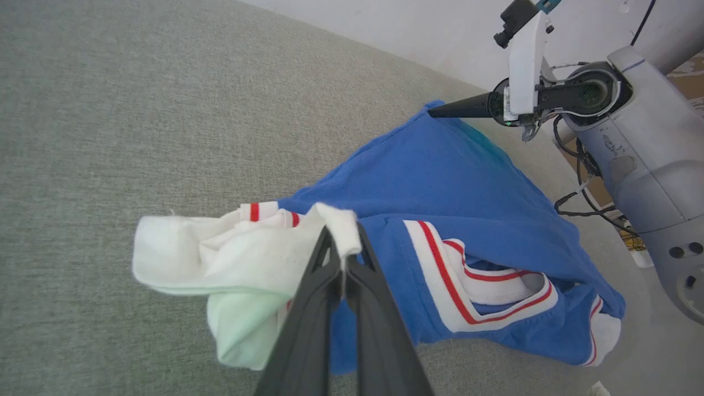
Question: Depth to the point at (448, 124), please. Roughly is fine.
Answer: 341 millimetres

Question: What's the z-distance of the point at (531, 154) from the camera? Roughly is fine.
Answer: 451 millimetres

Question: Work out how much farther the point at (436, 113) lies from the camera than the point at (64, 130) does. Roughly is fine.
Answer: 186 millimetres

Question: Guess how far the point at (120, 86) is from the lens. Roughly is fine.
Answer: 175 millimetres

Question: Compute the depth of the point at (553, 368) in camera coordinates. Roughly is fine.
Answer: 248 millimetres

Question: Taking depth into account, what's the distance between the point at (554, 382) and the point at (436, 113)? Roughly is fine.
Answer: 305 millimetres

